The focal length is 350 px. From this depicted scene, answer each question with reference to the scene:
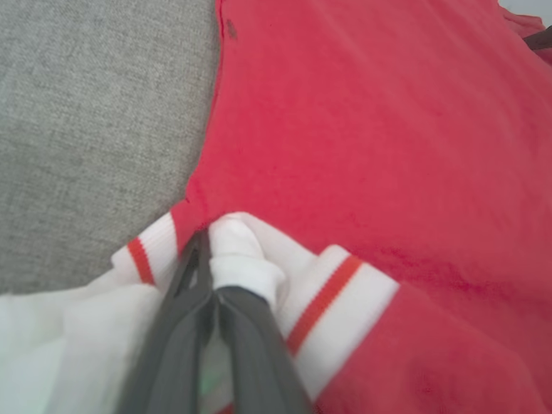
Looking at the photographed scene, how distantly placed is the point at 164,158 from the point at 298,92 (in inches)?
2.34

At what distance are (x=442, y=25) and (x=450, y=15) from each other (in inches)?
0.60

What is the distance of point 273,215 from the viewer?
108 millimetres

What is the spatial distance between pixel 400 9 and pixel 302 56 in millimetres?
85

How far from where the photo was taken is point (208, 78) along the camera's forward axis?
0.368ft

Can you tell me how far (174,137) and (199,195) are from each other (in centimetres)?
1.9

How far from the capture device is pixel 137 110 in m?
0.10

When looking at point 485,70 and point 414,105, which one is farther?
point 485,70

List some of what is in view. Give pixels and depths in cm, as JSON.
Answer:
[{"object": "white sleeve cuff", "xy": [238, 261], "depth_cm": 8.1}]

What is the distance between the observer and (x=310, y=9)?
147 mm

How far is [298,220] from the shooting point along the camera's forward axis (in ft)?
0.36

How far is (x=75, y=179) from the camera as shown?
0.08 metres

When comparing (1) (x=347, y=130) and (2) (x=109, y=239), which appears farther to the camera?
(1) (x=347, y=130)

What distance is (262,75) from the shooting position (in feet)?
0.41

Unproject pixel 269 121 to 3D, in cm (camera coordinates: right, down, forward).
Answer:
(-0.2, -2.9, 12.0)

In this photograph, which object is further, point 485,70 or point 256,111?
point 485,70

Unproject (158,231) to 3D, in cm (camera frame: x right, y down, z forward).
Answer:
(-3.0, 0.7, 8.8)

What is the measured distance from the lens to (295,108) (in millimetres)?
127
